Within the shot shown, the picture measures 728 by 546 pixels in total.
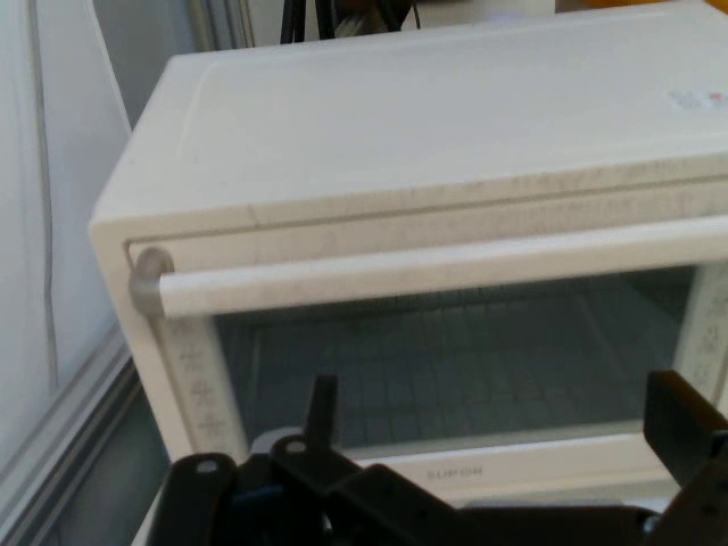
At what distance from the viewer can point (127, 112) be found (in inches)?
38.89

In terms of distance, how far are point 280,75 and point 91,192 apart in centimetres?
40.3

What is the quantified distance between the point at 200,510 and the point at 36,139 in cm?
76.0

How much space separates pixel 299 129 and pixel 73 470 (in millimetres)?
468

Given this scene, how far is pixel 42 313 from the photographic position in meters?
0.776

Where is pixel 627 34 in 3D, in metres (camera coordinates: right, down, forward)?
(0.221, -0.201, 0.586)

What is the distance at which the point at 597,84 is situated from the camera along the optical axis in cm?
50.1

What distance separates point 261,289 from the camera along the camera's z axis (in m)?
0.376

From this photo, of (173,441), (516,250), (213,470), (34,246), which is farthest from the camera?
(34,246)

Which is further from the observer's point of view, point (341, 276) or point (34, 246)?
point (34, 246)

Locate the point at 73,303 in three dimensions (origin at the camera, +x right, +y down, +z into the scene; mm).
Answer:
(-350, 37, 834)

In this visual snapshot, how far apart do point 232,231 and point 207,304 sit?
56 mm

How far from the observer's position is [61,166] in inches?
32.08

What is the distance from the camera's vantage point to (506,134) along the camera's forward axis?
0.449 m

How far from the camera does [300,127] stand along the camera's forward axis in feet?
1.614

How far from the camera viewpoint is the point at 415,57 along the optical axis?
23.36 inches

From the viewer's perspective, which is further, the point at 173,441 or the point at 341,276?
the point at 173,441

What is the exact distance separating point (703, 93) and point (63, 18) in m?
0.706

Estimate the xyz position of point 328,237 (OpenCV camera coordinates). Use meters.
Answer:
(-0.022, -0.022, 0.421)

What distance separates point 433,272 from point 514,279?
0.148 feet

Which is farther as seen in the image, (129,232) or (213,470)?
(129,232)

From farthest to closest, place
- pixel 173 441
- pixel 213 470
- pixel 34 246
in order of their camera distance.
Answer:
pixel 34 246
pixel 173 441
pixel 213 470

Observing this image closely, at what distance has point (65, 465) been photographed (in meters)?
0.713
